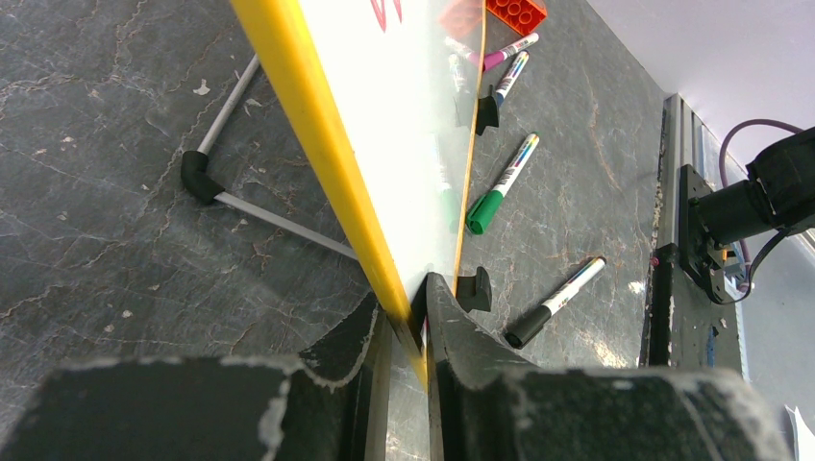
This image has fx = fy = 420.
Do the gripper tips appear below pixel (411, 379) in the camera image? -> no
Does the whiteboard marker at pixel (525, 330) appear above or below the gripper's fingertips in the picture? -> below
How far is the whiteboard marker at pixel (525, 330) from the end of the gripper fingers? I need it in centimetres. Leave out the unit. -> 13.8
